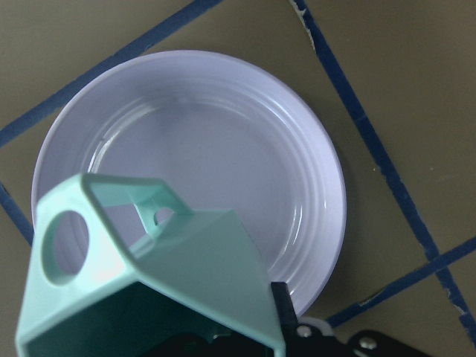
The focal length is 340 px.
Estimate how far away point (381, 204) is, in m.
0.25
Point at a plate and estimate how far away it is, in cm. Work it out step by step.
Pixel: (204, 122)
Edges: (60, 113), (344, 213)
Size in pixels = √((344 - 60)² + (213 - 113)²) = 301 px
Physical size ≈ 18.8 cm
Depth = focal length · physical size / size in pixels = 340 · 18.8 / 301 = 21.2 cm
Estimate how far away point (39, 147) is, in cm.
23.9
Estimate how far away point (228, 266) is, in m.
0.18
